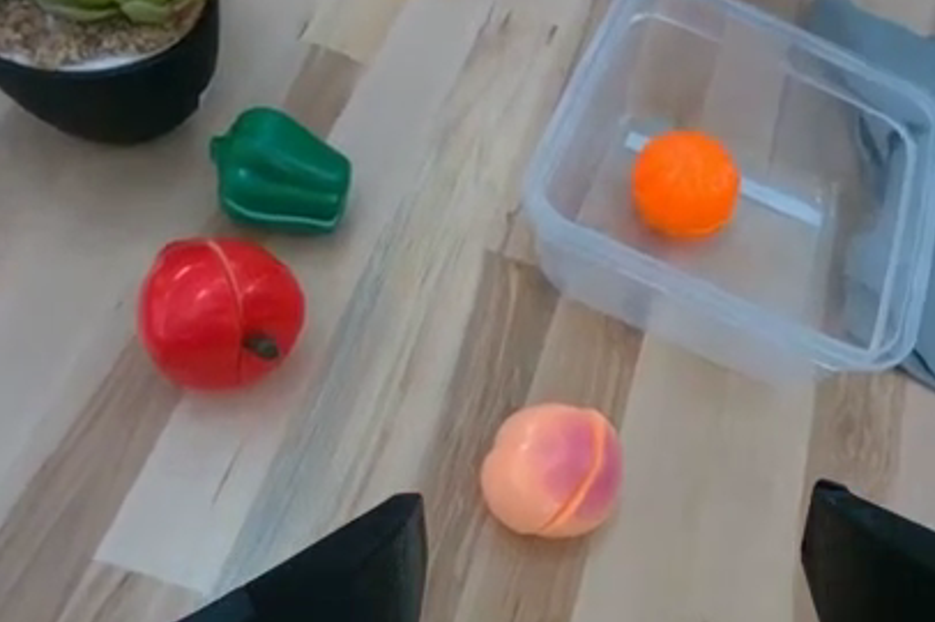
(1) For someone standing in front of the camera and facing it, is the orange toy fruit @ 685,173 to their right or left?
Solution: left
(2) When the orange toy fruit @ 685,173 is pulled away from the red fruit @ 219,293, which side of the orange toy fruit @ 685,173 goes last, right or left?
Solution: left
